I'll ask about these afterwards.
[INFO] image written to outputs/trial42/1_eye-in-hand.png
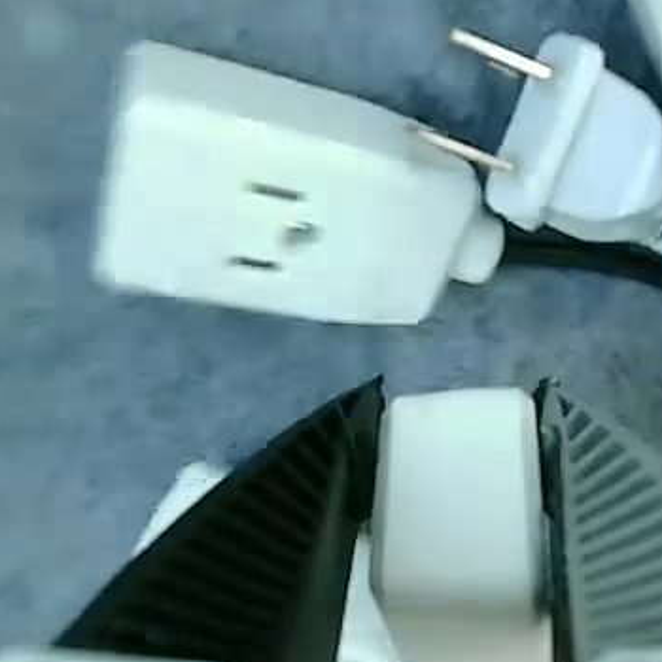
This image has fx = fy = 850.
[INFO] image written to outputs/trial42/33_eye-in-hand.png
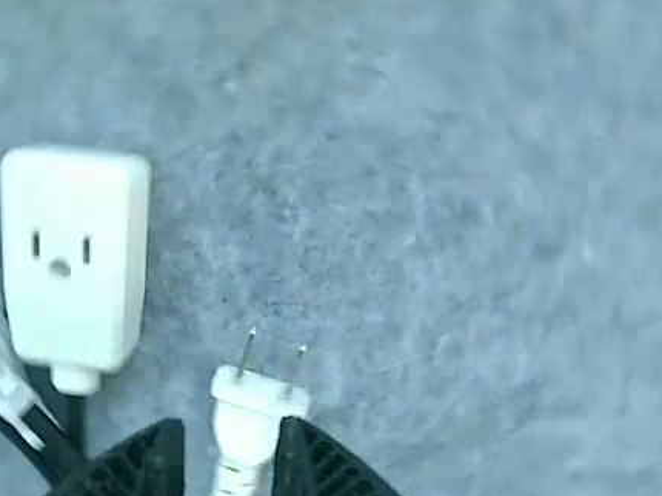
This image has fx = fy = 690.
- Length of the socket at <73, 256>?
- Best guess, 5.8 cm.
